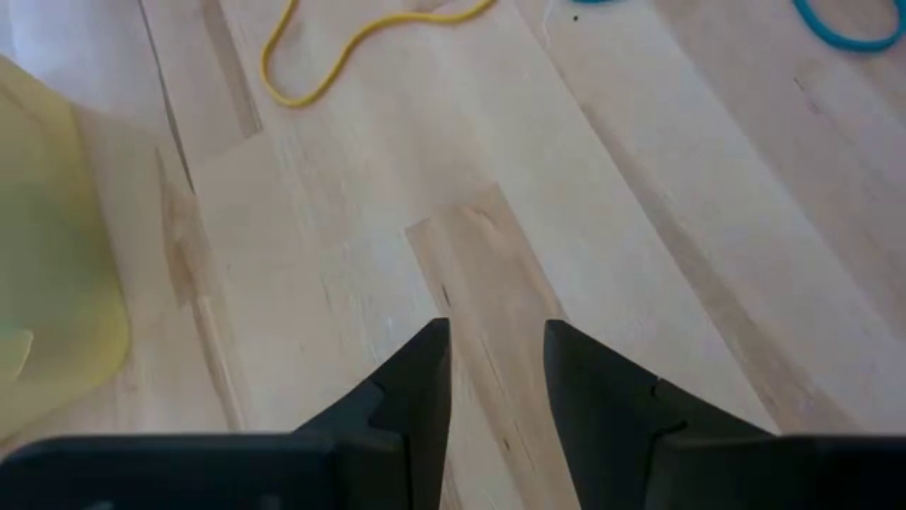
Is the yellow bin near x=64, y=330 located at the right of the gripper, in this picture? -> nope
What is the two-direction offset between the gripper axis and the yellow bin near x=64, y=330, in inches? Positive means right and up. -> -6.5, -1.3
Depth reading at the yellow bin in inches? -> 7.0
